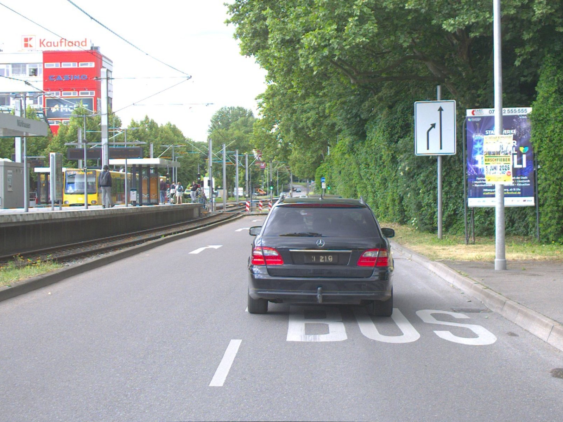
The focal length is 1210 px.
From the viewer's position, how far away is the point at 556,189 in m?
32.3

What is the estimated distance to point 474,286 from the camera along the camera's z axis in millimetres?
19115

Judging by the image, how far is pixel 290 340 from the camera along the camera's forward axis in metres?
12.6

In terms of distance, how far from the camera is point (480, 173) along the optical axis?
3288 cm

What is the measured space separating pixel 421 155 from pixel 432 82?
4.91m

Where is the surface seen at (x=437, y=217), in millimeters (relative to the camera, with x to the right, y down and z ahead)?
(5121, 215, 39710)

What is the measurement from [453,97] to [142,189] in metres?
30.8

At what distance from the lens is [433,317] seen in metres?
15.4

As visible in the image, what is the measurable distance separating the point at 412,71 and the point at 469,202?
7595 millimetres

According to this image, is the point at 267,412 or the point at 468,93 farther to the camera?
the point at 468,93

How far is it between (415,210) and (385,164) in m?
4.78

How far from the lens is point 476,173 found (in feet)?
108

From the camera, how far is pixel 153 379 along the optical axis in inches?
388

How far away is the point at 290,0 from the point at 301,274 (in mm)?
24073

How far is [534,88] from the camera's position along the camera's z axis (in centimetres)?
3732

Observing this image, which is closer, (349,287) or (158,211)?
(349,287)

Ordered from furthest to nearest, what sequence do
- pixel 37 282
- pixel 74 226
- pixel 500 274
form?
pixel 74 226, pixel 500 274, pixel 37 282

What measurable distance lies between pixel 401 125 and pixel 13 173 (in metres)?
23.8

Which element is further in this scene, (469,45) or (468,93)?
(468,93)

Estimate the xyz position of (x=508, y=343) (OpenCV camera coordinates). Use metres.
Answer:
(2.38, 1.38, 12.68)

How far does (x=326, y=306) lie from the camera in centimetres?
1358

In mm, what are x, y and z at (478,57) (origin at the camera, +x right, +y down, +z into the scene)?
(6238, -4824, 38346)

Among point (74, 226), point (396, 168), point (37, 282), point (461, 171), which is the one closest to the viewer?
point (37, 282)
